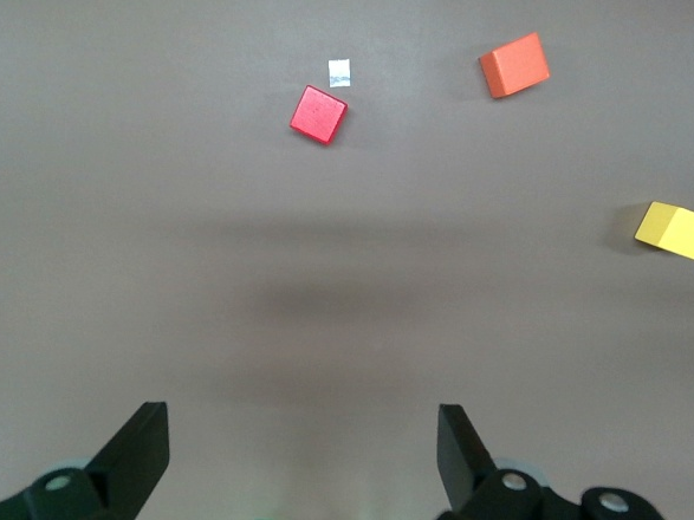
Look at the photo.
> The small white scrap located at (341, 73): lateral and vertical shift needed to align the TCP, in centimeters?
right: 2, up: 22
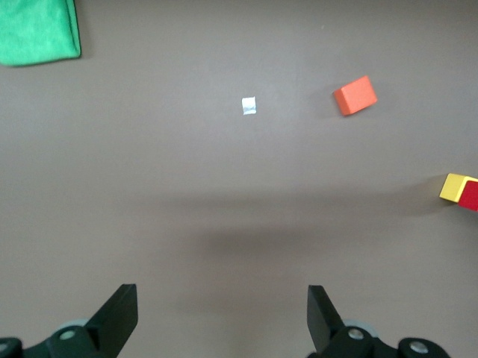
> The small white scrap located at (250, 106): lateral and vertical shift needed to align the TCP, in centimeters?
right: 3, up: 17
